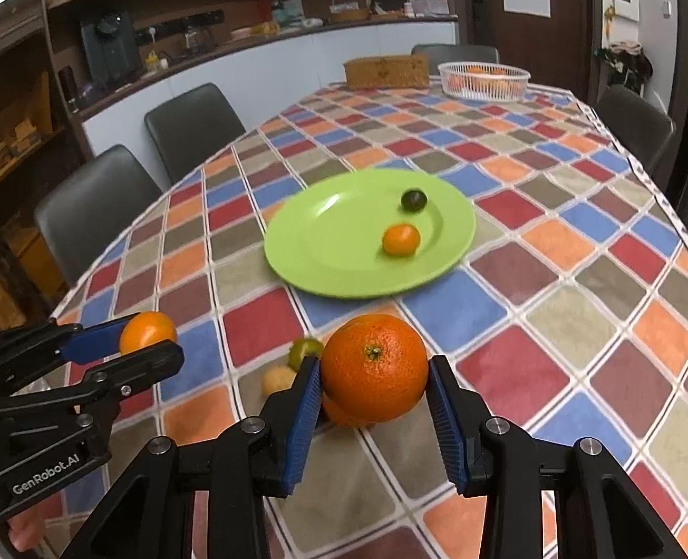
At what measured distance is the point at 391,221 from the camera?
13.60 inches

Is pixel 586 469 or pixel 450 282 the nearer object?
pixel 586 469

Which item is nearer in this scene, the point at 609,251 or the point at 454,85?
the point at 609,251

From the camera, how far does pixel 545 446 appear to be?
0.221 ft

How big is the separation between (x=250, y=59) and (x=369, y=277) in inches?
59.47

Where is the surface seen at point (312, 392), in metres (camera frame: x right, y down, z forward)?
(-0.011, 0.038, 0.104)

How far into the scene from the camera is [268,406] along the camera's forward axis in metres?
0.090

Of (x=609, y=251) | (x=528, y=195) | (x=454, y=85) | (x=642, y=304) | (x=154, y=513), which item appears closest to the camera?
(x=154, y=513)

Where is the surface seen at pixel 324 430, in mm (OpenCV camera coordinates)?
(-15, 101, 202)

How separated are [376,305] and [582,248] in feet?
0.748

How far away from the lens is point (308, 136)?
0.624 m

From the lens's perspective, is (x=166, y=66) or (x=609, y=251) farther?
(x=166, y=66)

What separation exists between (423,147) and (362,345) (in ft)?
1.530

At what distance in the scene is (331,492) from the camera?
0.557 feet

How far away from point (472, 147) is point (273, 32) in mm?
1985

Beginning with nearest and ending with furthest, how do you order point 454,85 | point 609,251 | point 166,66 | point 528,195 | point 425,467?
point 425,467, point 609,251, point 528,195, point 454,85, point 166,66

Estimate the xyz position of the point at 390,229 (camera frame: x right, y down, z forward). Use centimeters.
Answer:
(4.3, -4.6, 29.4)

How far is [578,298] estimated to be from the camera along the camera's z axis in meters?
0.233

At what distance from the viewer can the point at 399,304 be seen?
0.877 ft

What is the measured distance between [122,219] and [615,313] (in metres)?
1.043

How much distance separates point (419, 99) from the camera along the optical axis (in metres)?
0.734

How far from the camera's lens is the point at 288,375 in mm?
213

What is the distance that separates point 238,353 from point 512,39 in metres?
2.450
